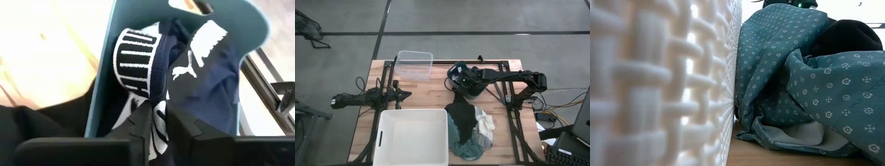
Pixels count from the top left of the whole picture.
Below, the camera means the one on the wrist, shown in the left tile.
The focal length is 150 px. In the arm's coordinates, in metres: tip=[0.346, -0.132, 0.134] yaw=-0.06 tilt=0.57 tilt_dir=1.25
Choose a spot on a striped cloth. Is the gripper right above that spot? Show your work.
Striped cloth: at (137, 60)
Spot straight below the gripper: (139, 110)
Error right in the picture ≈ -0.019 m
Error up in the picture ≈ 0.031 m
Picture right, in the arm's axes = (cos(yaw), sin(yaw)) = (cos(-0.06), sin(-0.06)) = (0.998, -0.060)
Picture up, in the arm's axes = (-sin(yaw), cos(yaw)) = (0.060, 0.998)
Move = error right * picture right + error up * picture up = -0.019 * (0.998, -0.060) + 0.031 * (0.060, 0.998) = (-0.017, 0.032) m
New position = tip + move = (0.346, -0.132) + (-0.017, 0.032) = (0.329, -0.100) m
Distance to move = sqrt((-0.017)^2 + 0.032^2) = 0.036 m
Lined up (within 0.02 m)? 0.036 >= 0.02, so no
